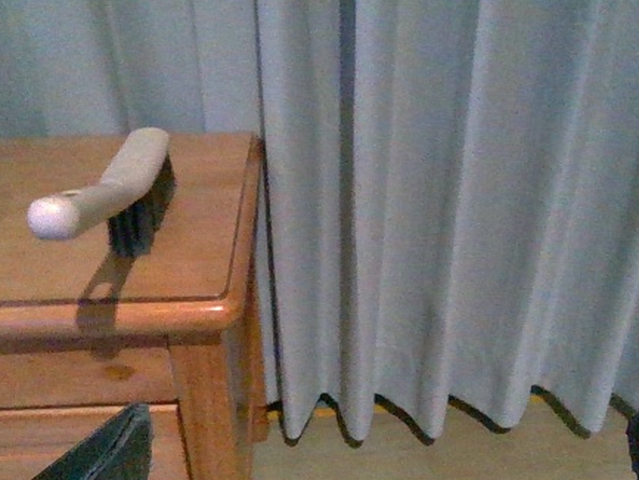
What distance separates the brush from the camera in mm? 410 mm
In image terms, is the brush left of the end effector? yep
